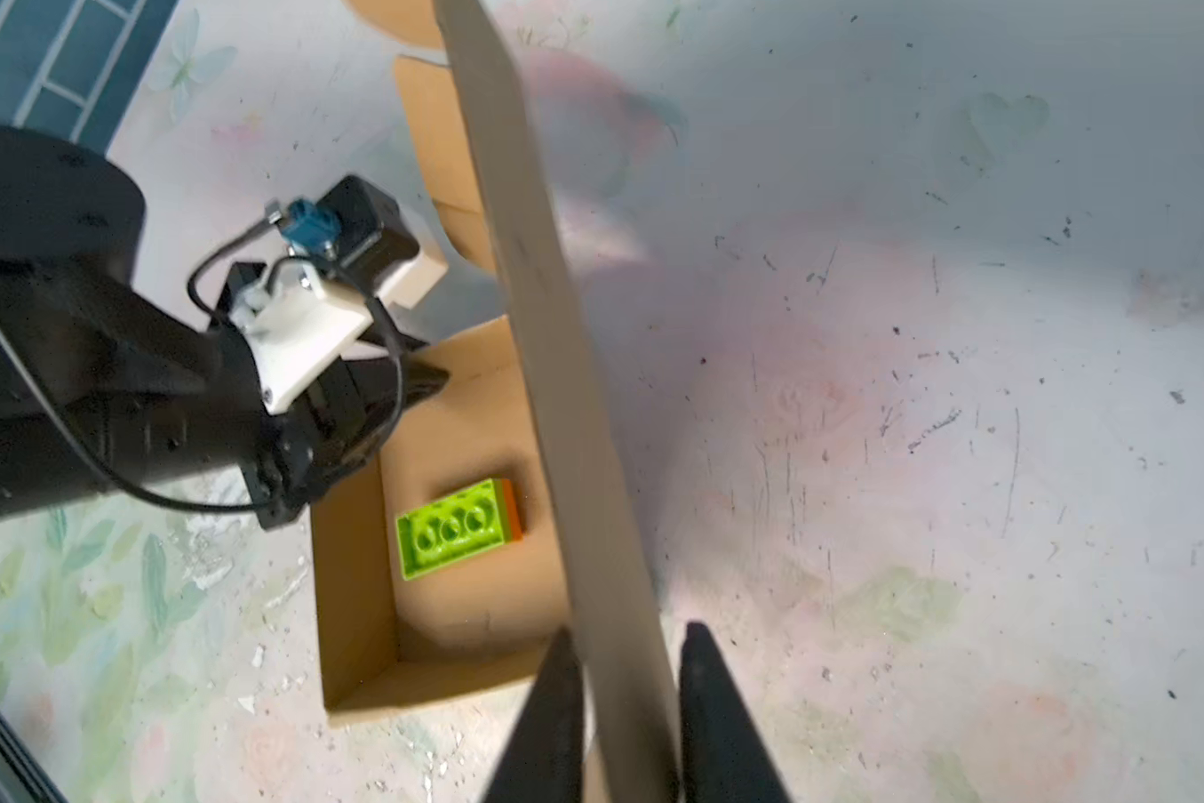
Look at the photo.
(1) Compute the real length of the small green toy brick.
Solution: 2.8 inches.
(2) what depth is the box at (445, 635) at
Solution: 13.0 inches.
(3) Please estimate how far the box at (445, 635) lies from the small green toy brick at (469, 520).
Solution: 2.5 inches.
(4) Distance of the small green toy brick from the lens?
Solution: 12.6 inches.
